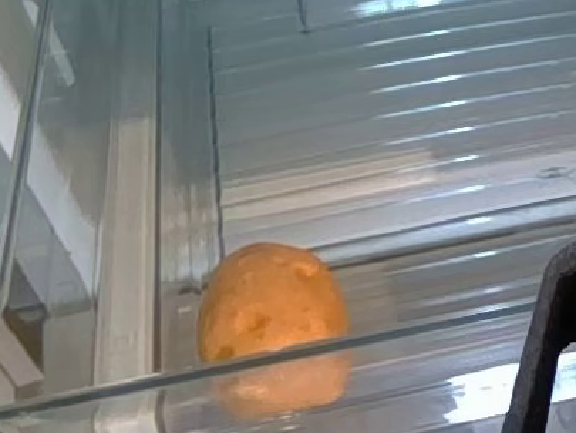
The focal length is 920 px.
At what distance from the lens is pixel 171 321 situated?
401 mm

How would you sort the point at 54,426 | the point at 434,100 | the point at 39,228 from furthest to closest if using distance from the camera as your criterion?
the point at 434,100, the point at 39,228, the point at 54,426

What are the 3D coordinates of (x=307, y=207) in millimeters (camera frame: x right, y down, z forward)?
(13, -4, 522)

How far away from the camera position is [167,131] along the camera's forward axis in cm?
49.8

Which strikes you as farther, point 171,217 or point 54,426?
point 171,217

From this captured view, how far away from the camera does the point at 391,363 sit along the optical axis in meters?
0.26

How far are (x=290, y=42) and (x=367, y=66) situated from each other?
0.165ft

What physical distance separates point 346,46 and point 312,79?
32mm

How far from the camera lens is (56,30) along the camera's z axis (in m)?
0.45

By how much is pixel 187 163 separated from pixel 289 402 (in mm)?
256

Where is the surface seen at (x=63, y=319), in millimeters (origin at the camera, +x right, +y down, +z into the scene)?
(-76, 38, 358)

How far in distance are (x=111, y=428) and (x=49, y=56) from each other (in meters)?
0.22

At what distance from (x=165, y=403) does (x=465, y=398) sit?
82mm

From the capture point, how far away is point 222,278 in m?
0.39

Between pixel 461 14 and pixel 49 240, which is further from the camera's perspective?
pixel 461 14

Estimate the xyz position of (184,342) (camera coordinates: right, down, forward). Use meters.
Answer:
(-0.039, 0.051, 0.392)

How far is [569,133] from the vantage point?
20.34 inches

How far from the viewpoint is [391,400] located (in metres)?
0.26

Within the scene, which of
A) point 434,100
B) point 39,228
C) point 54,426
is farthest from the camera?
point 434,100

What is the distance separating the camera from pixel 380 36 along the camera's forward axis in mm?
585

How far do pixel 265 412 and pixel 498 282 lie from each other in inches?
10.12

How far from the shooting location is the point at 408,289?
503 mm
